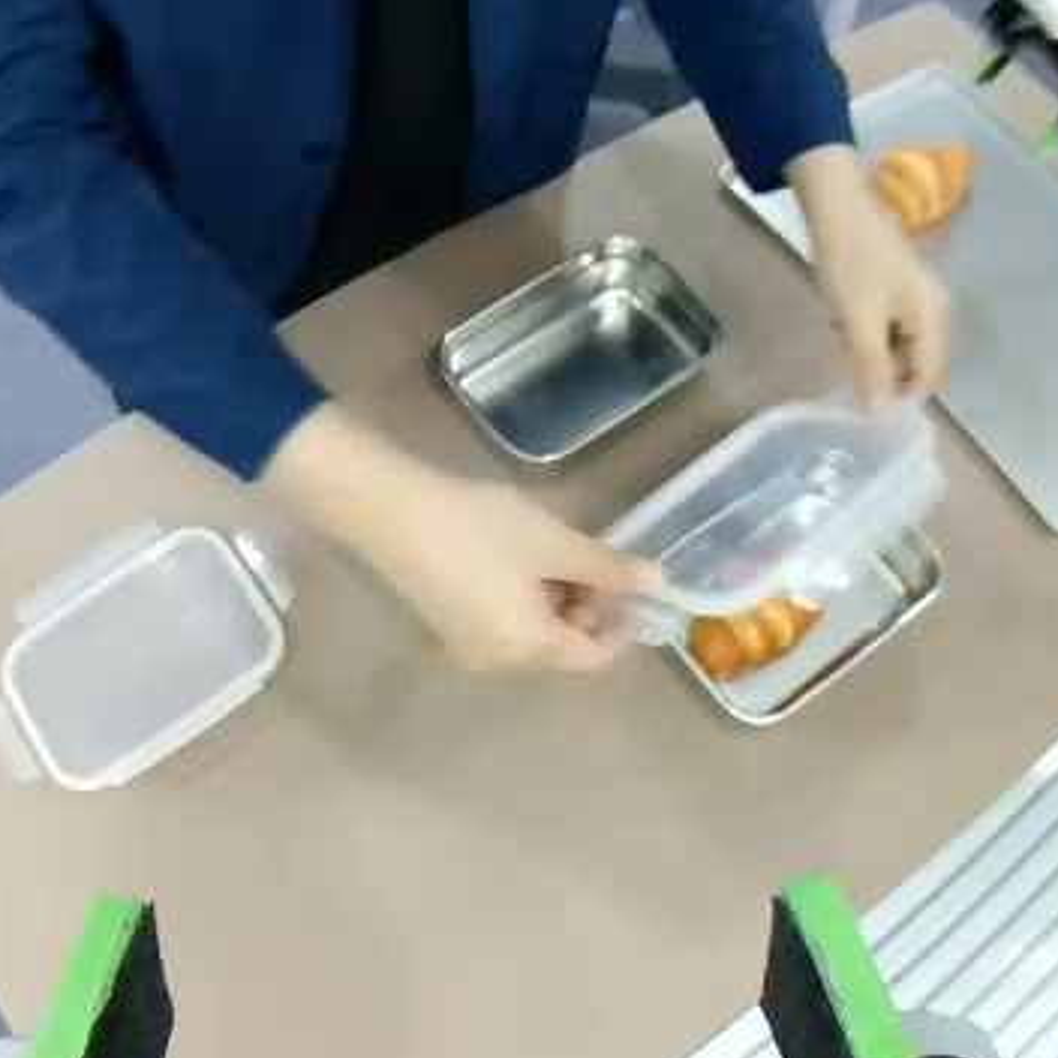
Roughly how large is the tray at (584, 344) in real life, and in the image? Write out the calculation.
True size ~ 18.3 cm
Edges: (476, 416), (681, 280)
Size in pixels = sqrt((681 - 476)**2 + (416 - 280)**2) = 246 px
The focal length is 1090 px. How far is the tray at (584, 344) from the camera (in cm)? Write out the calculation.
Distance = focal length * true size / size in pixels = 1090 * 18.3 / 246 = 81.1 cm
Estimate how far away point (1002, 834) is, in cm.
79.4
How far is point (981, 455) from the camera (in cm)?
76.0
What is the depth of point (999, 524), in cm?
74.1
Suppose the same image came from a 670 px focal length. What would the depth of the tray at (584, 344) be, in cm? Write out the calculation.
Distance = focal length * true size / size in pixels = 670 * 18.3 / 246 = 49.8 cm
